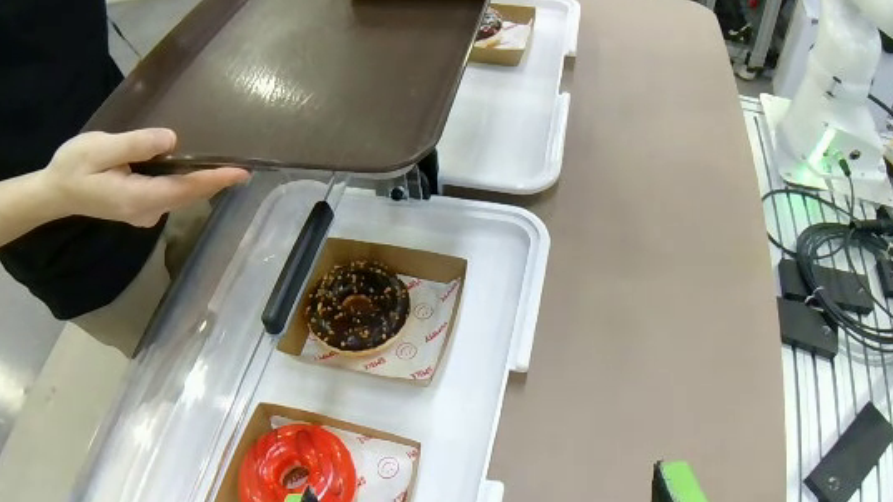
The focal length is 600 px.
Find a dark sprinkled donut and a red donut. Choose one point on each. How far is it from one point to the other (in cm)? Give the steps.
Dark sprinkled donut: at (358, 306), depth: about 53.3 cm
Red donut: at (295, 456), depth: about 45.2 cm
Difference across the image: about 12.4 cm
Depth difference = 53.3 - 45.2 = 8.1 cm
Total distance = sqrt(difference across the image^2 + depth difference^2) = sqrt(12.4^2 + 8.1^2) = 14.8 cm
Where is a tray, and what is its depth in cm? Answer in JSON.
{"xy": [285, 72], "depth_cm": 44.2}
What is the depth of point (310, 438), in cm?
45.8
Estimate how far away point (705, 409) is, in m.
0.487
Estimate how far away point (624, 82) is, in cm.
74.2
